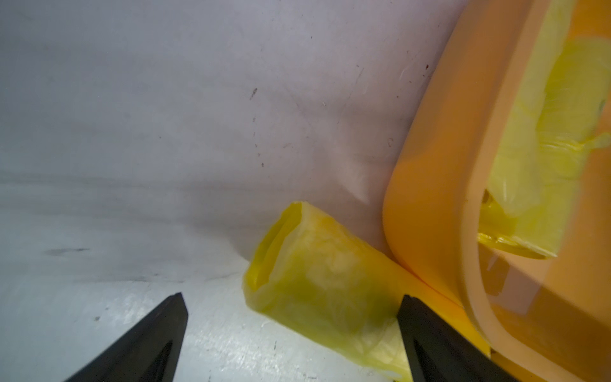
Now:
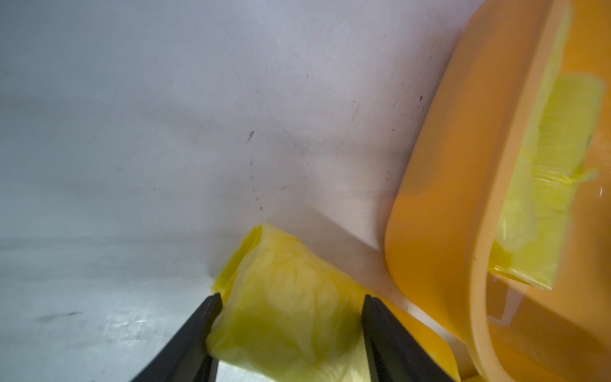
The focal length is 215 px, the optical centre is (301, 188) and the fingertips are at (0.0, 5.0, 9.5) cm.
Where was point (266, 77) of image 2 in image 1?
[270, 36]
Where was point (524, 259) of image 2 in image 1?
[528, 225]
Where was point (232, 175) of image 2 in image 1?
[234, 130]
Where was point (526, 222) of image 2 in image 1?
[528, 183]
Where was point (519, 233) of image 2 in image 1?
[521, 194]
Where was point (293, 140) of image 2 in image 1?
[296, 100]
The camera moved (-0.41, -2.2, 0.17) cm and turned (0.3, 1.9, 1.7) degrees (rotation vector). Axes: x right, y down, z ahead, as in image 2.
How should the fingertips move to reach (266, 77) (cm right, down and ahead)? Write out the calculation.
In image 1: (270, 36)
Lens distortion: small
Corrected for the turn = (270, 36) rotated by (-0.3, -1.9, -1.7) degrees = (258, 38)
Parallax in y = 38 - 77 = -39 px
Pixels from centre = 38 - 188 = -150 px
Depth = (focal length * move down - pixels from centre * move ahead) / parallax = (215 * (-2.2) - (-150) * 0.17) / (-39) = (-473 - (-25.5)) / (-39) = -447.5 / (-39) = 11.5 cm
Right of the camera ~ -1.9 cm
Down from the camera ~ -5.6 cm
Offset = (right, down, depth) - fingertips = (-1.9, -5.6, 11.5) - (0.0, 5.0, 9.5) = (-1.9, -10.6, 2.0) cm
Between the fingers? no
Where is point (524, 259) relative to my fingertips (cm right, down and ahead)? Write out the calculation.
In image 1: (528, 225)
Lens distortion: small
Corrected for the turn = (528, 225) rotated by (-0.3, -1.9, -1.7) degrees = (515, 218)
Parallax in y = 218 - 259 = -41 px
Pixels from centre = 218 - 188 = 30 px
Depth = (focal length * move down - pixels from centre * move ahead) / parallax = (215 * (-2.2) - 30 * 0.17) / (-41) = (-473 - 5.1) / (-41) = -478.1 / (-41) = 11.7 cm
Right of the camera ~ 12.2 cm
Down from the camera ~ 3.6 cm
Offset = (right, down, depth) - fingertips = (12.2, 3.6, 11.7) - (0.0, 5.0, 9.5) = (12.2, -1.4, 2.2) cm
Between the fingers? no
